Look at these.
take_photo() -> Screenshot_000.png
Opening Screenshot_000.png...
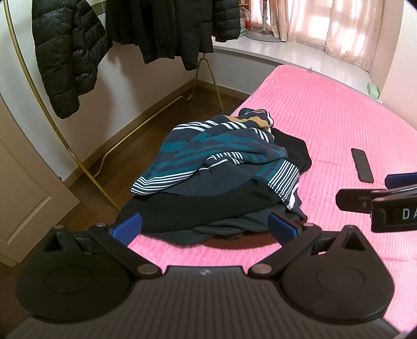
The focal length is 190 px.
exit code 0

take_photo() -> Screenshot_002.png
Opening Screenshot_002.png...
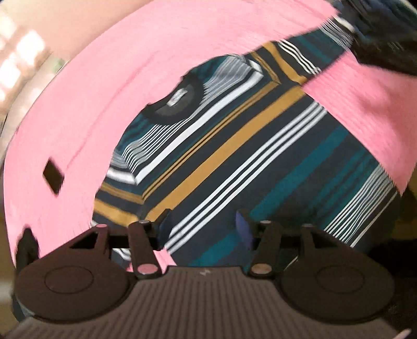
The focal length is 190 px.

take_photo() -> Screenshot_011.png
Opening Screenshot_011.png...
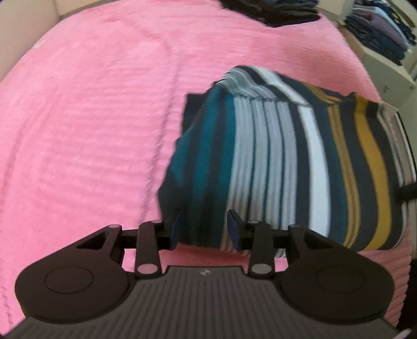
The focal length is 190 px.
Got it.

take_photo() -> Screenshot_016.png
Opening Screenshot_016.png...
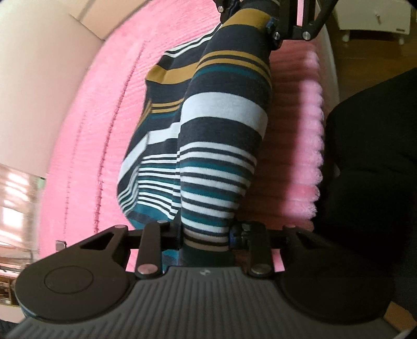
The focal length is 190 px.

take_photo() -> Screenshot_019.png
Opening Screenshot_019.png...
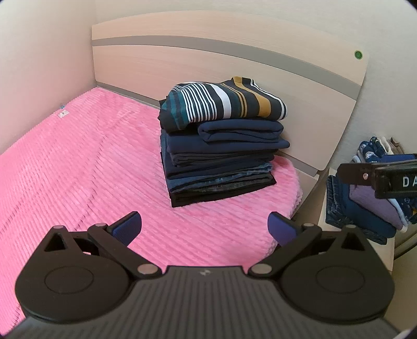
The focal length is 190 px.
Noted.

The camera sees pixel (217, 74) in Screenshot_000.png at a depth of 1.67 metres.
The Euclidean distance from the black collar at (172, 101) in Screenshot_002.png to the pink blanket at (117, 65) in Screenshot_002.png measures 0.33 metres.
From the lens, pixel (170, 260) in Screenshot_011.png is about 0.19 metres away.
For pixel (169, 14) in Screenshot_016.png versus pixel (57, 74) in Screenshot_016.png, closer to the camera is pixel (169, 14) in Screenshot_016.png.
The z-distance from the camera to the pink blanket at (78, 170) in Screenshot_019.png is 0.67 metres.
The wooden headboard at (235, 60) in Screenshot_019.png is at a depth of 0.60 metres.
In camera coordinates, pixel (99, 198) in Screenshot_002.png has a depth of 0.41 metres.
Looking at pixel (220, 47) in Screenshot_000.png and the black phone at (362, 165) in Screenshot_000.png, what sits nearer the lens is the black phone at (362, 165) in Screenshot_000.png.
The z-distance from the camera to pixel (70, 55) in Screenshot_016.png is 0.95 metres.
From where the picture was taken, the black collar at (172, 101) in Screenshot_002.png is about 0.43 metres away.
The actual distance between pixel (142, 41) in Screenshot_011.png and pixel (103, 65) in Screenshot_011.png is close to 0.11 metres.
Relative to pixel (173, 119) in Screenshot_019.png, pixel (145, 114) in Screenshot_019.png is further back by 0.47 metres.
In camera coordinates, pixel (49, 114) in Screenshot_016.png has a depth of 1.03 metres.
